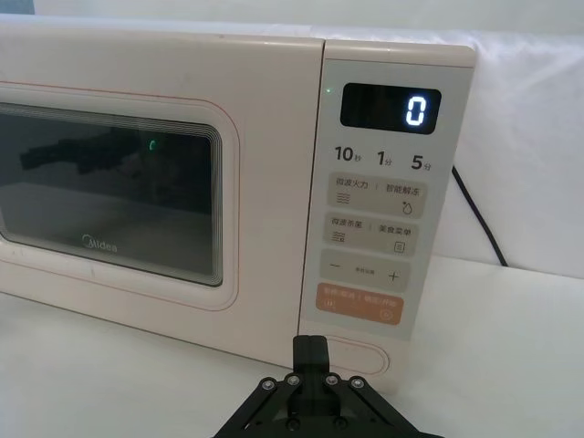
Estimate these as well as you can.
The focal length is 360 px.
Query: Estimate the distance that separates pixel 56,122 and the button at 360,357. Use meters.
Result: ~0.287 m.
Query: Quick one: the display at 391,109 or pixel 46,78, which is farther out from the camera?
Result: Pixel 46,78.
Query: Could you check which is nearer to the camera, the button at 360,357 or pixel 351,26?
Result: The button at 360,357.
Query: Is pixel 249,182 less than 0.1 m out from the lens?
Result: No.
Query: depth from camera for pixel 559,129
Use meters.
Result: ~0.429 m.
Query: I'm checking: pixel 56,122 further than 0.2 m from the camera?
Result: Yes.
